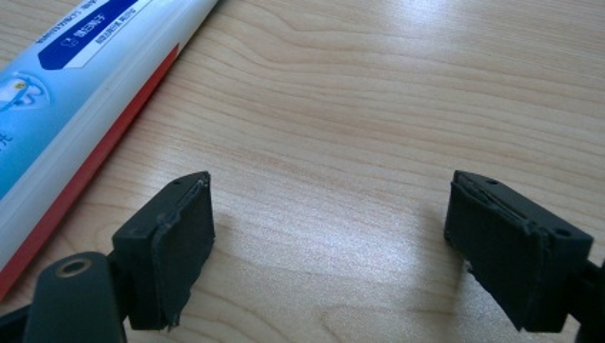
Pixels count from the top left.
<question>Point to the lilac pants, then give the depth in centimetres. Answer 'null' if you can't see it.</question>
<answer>null</answer>
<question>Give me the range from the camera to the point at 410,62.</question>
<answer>Approximately 14.4 cm.</answer>
